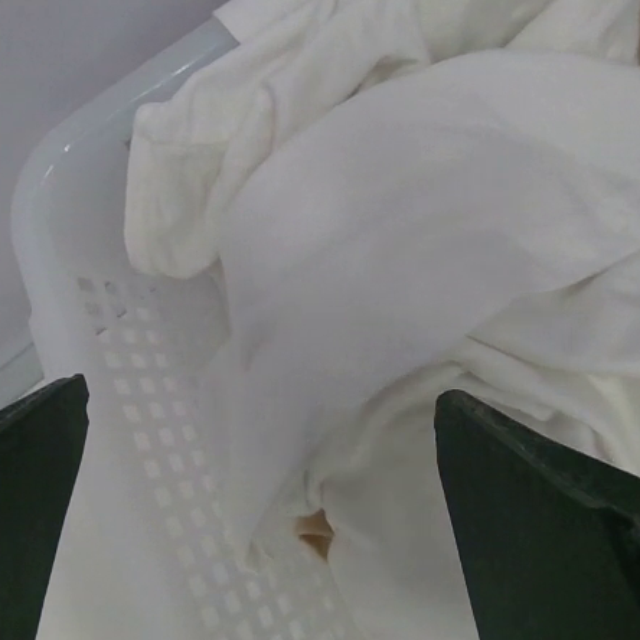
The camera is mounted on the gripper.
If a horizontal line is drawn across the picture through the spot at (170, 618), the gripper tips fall above it.
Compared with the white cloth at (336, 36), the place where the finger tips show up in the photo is lower.
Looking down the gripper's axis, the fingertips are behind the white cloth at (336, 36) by 4.9 in.
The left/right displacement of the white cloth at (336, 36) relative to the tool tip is 1.0 in to the right.
